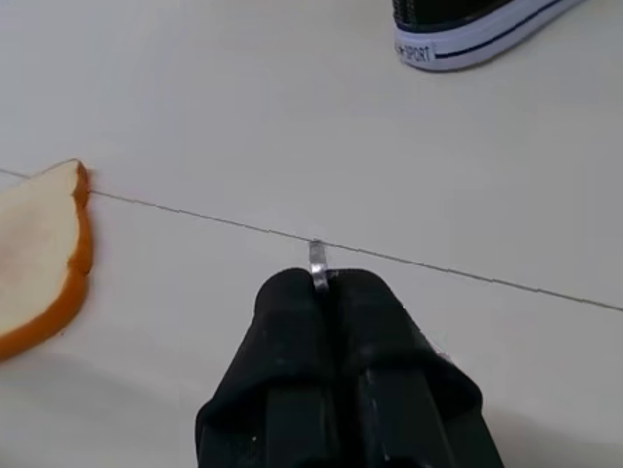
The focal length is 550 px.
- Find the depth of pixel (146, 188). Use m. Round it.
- about 0.35 metres
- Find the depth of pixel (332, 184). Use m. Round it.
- about 0.31 metres
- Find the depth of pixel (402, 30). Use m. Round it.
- about 0.34 metres
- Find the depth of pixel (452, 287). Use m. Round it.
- about 0.24 metres
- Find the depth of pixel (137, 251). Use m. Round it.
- about 0.31 metres
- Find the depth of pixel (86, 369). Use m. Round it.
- about 0.26 metres
